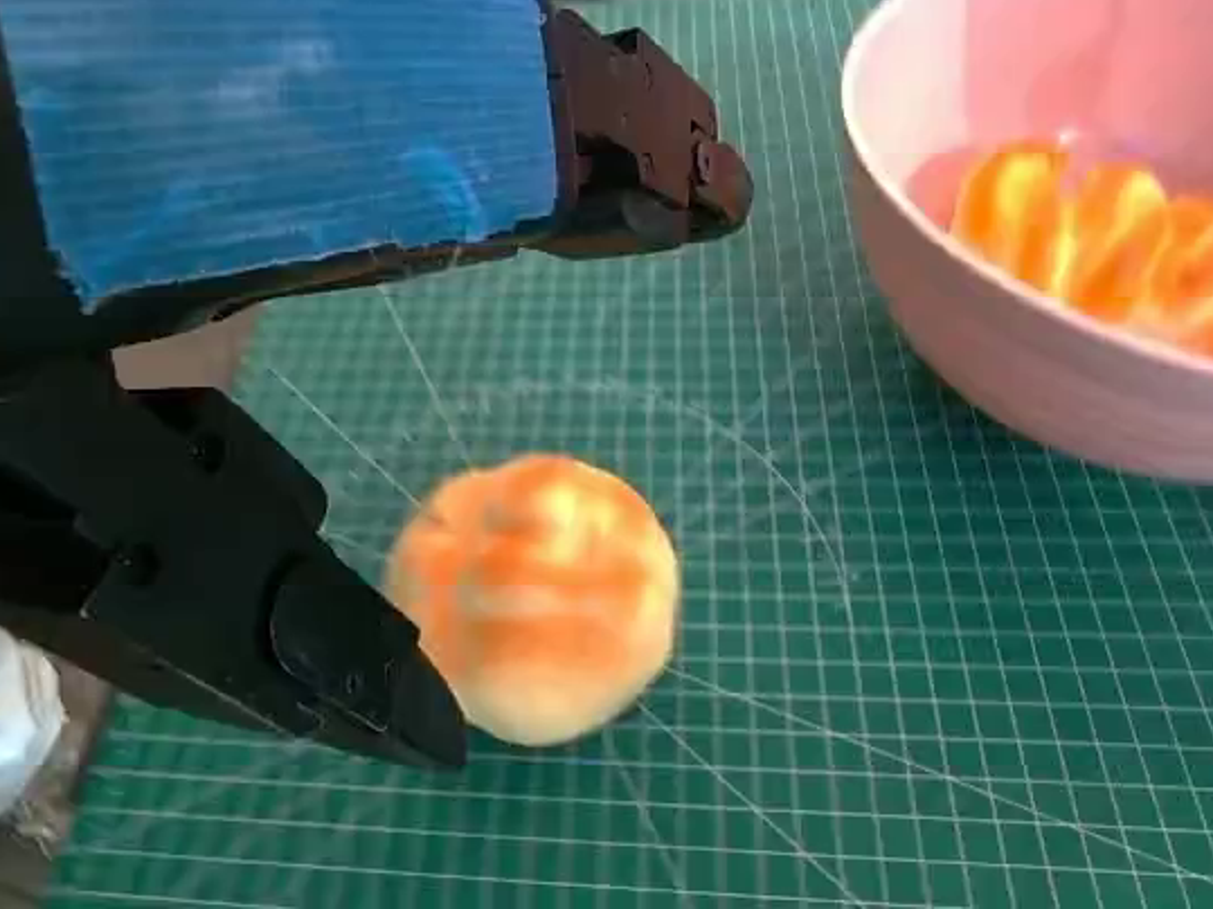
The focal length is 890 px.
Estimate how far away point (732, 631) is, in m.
0.253
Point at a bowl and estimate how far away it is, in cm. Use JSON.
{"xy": [1072, 403], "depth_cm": 20.1}
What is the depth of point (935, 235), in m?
0.201
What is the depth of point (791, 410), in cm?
29.8
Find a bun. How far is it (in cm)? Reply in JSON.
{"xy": [536, 597], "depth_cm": 21.0}
